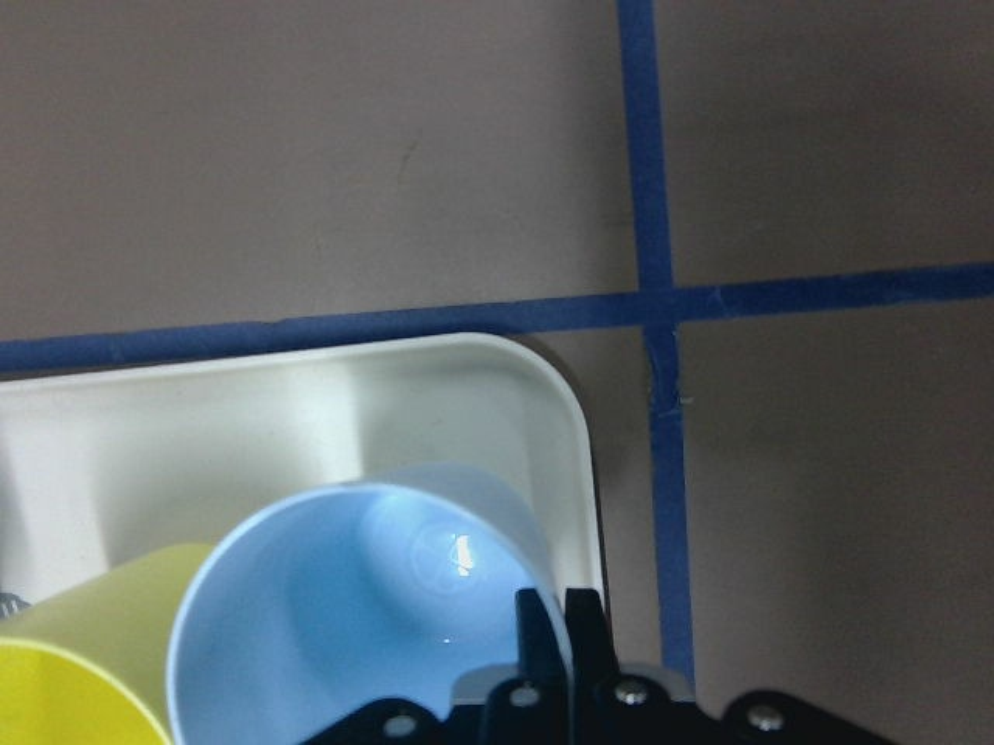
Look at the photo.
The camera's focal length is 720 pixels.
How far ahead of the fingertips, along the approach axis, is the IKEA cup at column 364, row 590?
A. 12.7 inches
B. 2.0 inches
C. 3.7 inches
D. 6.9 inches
B.
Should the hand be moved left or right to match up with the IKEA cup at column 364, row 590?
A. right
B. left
B.
